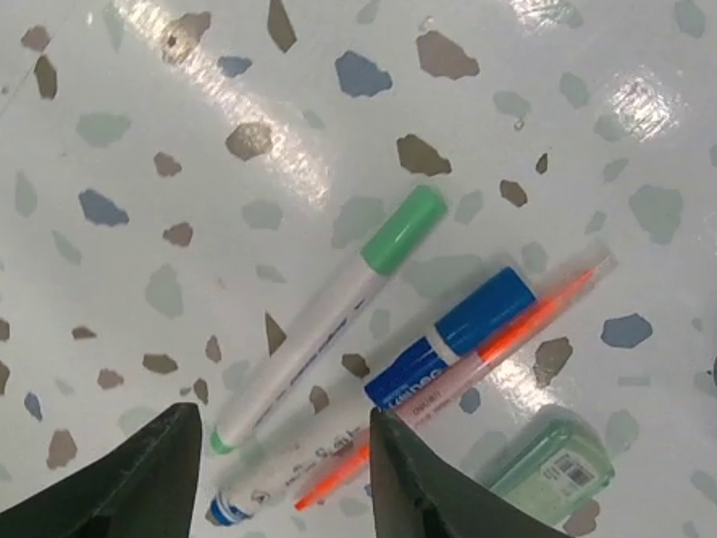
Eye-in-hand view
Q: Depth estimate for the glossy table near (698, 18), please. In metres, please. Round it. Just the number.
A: 0.19
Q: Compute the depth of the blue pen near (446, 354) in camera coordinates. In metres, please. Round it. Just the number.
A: 0.21
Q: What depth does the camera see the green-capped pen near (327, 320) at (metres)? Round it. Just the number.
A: 0.22
